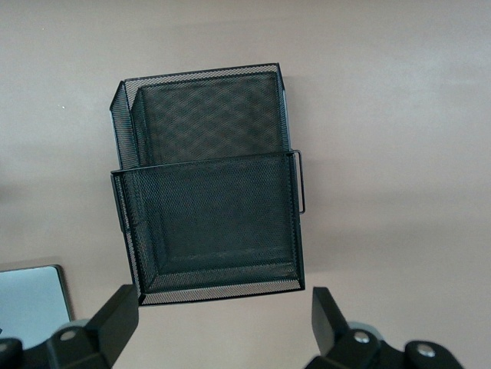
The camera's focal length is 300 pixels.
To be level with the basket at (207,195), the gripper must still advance 39.1 cm.
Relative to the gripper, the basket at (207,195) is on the left.
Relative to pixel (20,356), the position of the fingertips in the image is higher.
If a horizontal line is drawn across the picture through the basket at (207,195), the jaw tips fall below it.
